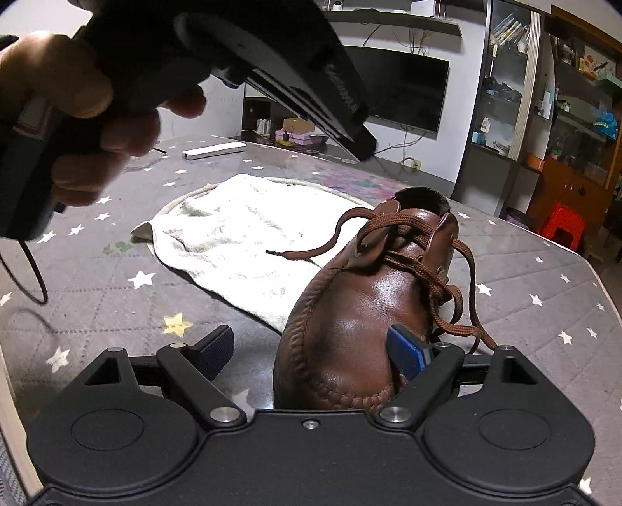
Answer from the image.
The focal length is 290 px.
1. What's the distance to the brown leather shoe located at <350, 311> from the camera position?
6.5 inches.
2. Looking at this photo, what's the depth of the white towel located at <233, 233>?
12.8 inches.
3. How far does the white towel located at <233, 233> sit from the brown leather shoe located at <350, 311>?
8.0 inches.
